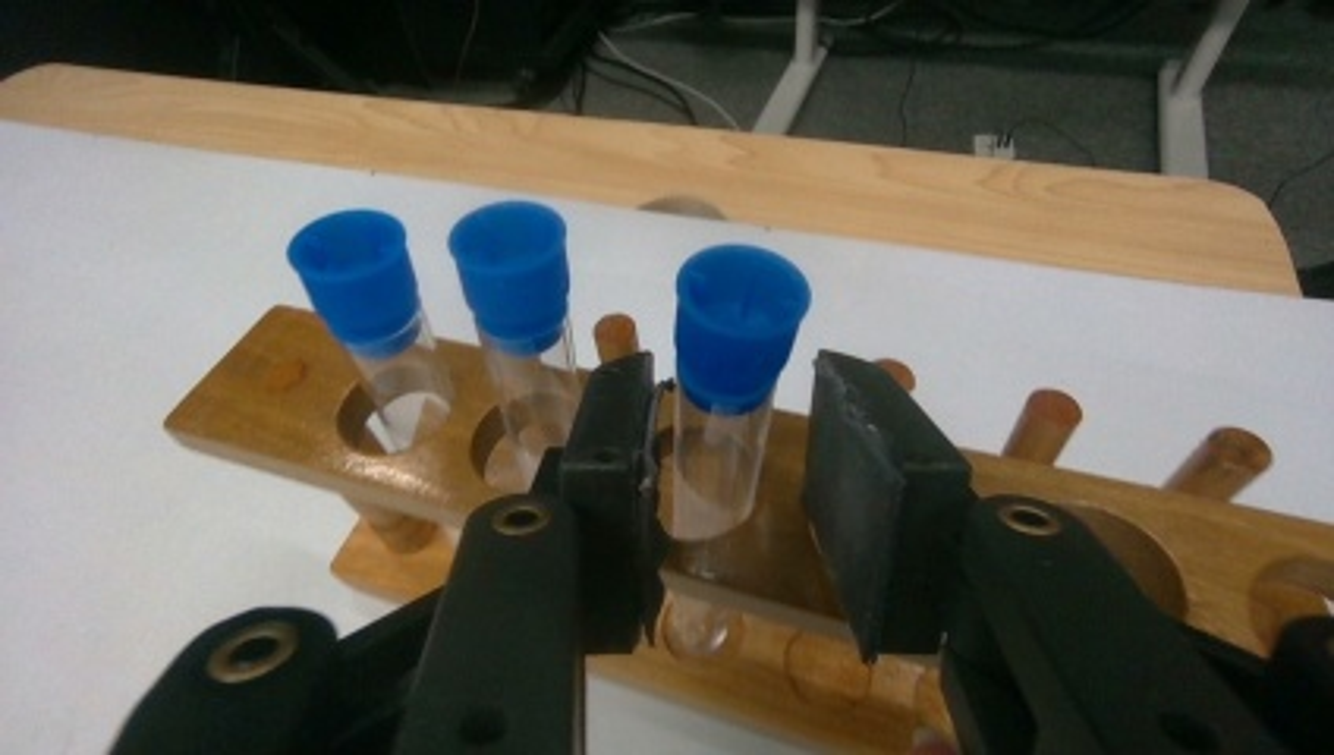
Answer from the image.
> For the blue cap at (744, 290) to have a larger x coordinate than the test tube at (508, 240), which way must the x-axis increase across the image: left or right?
right
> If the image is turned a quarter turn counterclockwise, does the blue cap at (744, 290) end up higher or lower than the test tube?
higher
